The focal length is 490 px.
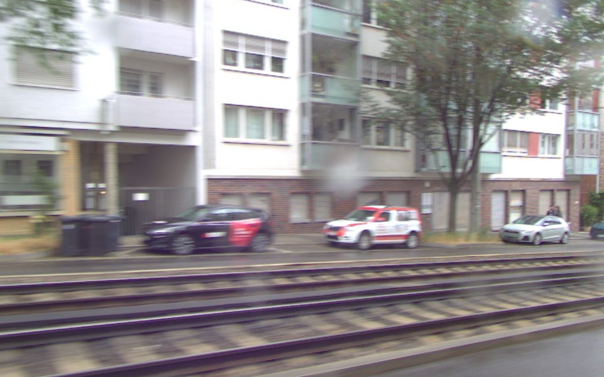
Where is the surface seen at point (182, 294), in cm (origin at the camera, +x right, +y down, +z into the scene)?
(-187, 159, 744)

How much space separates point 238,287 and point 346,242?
1107 cm

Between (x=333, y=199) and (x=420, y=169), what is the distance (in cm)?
625

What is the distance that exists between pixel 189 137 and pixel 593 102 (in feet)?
99.8

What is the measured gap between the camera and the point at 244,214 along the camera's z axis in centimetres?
1550

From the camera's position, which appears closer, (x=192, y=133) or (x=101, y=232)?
(x=101, y=232)

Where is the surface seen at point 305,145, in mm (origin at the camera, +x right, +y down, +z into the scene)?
(98, -1792, 21845)

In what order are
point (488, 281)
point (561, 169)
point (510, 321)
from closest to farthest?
point (510, 321), point (488, 281), point (561, 169)

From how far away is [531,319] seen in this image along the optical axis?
21.5 feet

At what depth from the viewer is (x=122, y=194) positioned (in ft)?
81.5

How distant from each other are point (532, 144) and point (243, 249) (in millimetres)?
25329

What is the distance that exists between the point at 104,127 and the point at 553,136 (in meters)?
30.3

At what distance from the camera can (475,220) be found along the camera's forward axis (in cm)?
2535

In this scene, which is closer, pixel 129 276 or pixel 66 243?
pixel 129 276

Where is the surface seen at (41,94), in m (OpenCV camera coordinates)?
(-8.62, -3.02, 15.67)

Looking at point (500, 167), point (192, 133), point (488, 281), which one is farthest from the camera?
point (500, 167)

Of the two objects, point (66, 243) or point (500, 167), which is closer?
point (66, 243)

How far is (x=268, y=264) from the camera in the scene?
1112 cm

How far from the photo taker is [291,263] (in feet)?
37.6

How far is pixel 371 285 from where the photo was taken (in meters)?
8.77

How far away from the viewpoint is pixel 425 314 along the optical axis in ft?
24.2

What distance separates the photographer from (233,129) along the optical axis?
20878mm

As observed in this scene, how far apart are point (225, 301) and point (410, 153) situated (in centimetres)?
2125
